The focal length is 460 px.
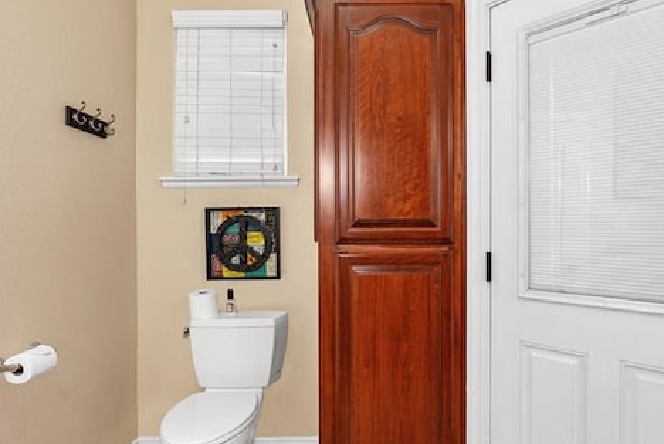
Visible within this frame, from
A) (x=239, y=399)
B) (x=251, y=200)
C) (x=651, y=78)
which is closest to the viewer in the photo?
(x=651, y=78)

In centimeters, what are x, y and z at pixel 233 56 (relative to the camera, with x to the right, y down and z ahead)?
(-51, -86, 246)

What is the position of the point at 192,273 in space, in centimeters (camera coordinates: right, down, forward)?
(-73, 27, 247)

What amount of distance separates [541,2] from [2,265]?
1.95 meters

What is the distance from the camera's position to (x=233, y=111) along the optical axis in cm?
246

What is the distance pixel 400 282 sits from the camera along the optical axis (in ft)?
5.32

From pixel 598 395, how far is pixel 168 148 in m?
2.22

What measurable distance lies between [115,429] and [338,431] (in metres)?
1.27

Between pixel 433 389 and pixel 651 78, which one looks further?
pixel 433 389

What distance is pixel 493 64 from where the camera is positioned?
1.56 meters

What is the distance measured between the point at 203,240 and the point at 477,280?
1470 mm

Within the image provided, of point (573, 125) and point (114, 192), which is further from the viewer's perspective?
point (114, 192)

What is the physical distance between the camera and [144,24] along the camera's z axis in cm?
250

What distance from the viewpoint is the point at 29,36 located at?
5.71 ft

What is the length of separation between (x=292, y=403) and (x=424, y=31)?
6.18 feet

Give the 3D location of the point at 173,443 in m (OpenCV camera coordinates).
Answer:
(-0.56, 0.79, 1.66)

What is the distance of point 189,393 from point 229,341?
1.80ft

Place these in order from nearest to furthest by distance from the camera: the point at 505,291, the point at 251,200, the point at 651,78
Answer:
the point at 651,78 < the point at 505,291 < the point at 251,200

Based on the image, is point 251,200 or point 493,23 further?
point 251,200

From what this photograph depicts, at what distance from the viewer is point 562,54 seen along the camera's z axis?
1416 millimetres

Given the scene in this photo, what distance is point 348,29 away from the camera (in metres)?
1.66

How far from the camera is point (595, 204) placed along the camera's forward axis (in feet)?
4.41

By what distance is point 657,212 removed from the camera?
123cm
